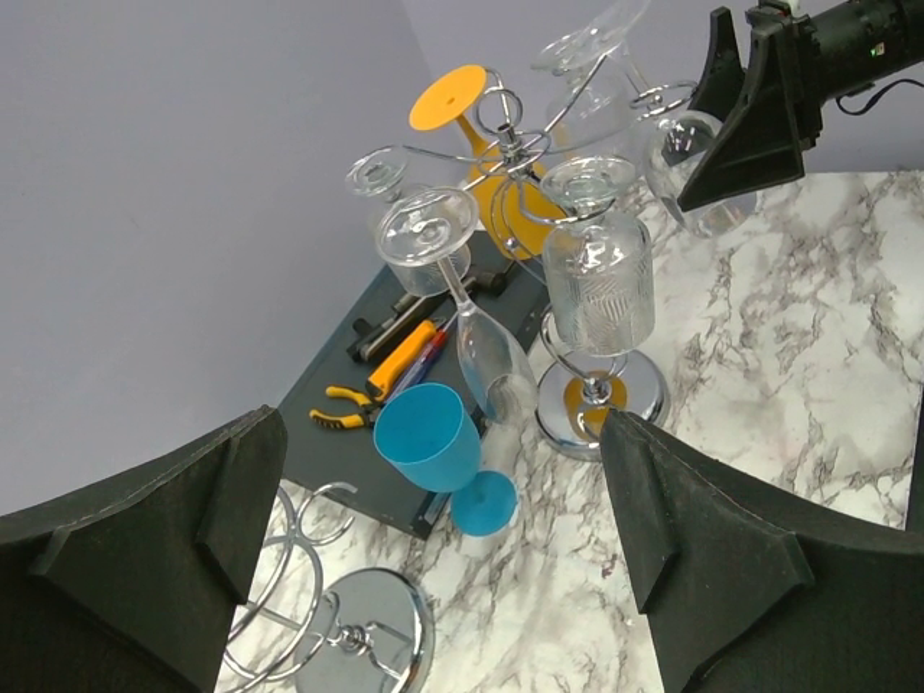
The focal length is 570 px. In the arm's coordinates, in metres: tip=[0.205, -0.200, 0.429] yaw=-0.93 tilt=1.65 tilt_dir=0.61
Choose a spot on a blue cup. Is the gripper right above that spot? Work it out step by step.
Blue cup: at (425, 433)
Spot straight below the gripper: below the image
Error right in the image ≈ -0.149 m
Error up in the image ≈ 0.236 m
Image right, in the arm's axes = (cos(yaw), sin(yaw)) = (cos(-0.93), sin(-0.93)) = (0.598, -0.802)
Image up, in the arm's axes = (-sin(yaw), cos(yaw)) = (0.802, 0.598)
Move = error right × image right + error up × image up = -0.149 × (0.598, -0.802) + 0.236 × (0.802, 0.598) = (0.100, 0.261) m
Goal = tip + move = (0.205, -0.200) + (0.100, 0.261) = (0.305, 0.061) m
Length of the move = √(0.100² + 0.261²) = 0.280 m
Lined up (within 0.02 m)? 0.280 ≥ 0.02, so no
